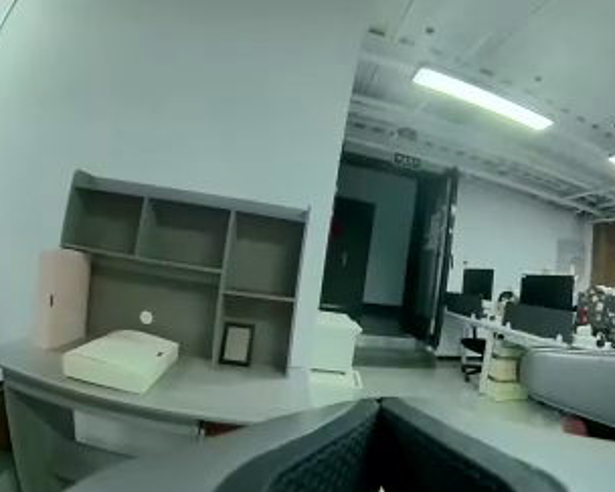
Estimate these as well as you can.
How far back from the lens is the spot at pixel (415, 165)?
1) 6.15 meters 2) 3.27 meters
2
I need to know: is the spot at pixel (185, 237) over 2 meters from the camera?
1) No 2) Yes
1
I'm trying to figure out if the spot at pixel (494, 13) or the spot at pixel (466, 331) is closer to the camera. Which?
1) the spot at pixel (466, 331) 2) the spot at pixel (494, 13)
2
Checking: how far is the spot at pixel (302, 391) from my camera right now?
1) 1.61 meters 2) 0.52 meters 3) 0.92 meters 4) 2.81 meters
3
